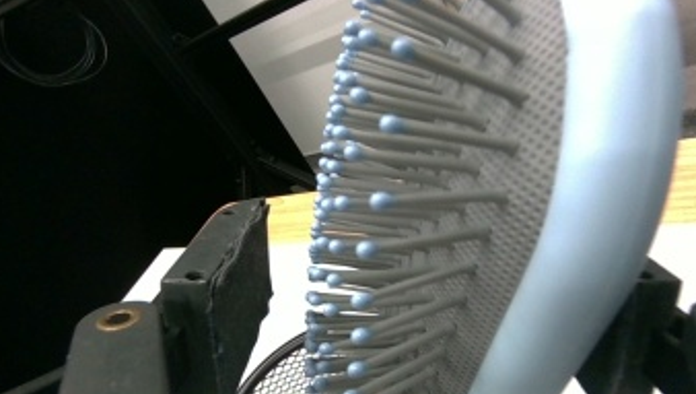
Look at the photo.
Let me know the depth of pixel (3, 40).

Its depth is about 1.14 m.

Quick one: depth of pixel (1, 178)?

Approximately 1.13 m.

Farther one, pixel (68, 285) or pixel (254, 62)?

I think pixel (254, 62).

depth of pixel (93, 176)

The camera is 1.29 m from pixel (93, 176).

Give the 3D distance separating pixel (3, 40) and pixel (68, 285).

About 0.65 m.

Tell me how far into the scene pixel (295, 69) sits, measured from the camera.

Roughly 1.55 m.

For this image, determine the depth of pixel (326, 21).

1.39 m from the camera.

